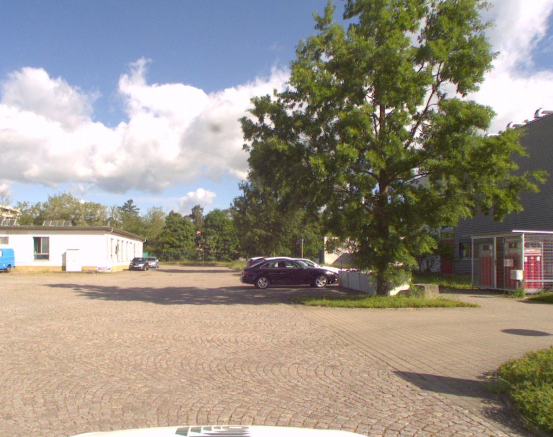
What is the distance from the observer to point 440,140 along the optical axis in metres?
12.8

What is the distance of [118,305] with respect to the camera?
1367 centimetres

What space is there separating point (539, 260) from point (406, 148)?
6.45m

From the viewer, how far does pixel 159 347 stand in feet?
23.4

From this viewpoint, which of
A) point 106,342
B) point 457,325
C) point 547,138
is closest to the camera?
point 106,342

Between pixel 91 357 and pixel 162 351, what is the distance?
1.13 metres

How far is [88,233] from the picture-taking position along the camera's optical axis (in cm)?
3987

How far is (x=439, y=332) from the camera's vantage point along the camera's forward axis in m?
9.26

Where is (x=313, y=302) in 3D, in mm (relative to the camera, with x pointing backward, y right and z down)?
(-14386, 1034, 2639)

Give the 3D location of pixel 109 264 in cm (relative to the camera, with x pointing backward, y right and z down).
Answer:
(-3867, -1526, 406)

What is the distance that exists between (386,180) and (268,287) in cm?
916

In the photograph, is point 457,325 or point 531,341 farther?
point 457,325

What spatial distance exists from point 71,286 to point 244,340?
19.1m

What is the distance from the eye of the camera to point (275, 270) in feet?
71.8

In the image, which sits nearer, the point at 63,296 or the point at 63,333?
the point at 63,333

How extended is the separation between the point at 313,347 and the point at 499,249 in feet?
45.1

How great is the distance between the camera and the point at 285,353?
7009 millimetres

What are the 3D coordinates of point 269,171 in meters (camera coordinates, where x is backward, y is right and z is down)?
(-14.73, -0.34, -1.47)

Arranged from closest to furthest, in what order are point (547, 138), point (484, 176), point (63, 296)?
1. point (484, 176)
2. point (63, 296)
3. point (547, 138)

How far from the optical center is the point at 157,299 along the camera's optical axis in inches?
627

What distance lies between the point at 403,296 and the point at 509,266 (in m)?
5.61

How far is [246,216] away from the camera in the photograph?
43.1m
